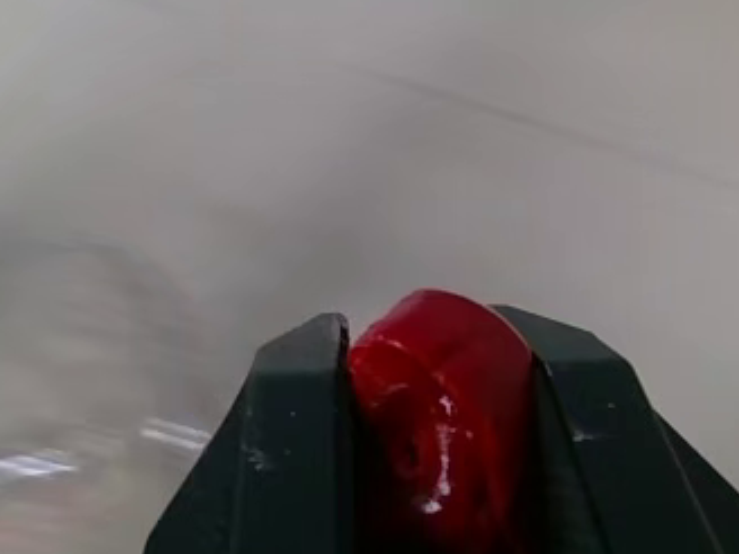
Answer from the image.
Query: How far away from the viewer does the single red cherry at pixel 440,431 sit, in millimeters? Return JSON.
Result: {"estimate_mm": 72}
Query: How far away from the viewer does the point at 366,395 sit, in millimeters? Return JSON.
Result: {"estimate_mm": 76}
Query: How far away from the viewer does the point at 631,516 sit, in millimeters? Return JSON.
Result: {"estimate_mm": 62}
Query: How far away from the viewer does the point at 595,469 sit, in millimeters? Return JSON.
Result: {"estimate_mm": 65}
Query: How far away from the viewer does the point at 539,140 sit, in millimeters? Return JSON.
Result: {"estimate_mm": 302}
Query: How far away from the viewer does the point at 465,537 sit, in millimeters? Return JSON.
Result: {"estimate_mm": 70}
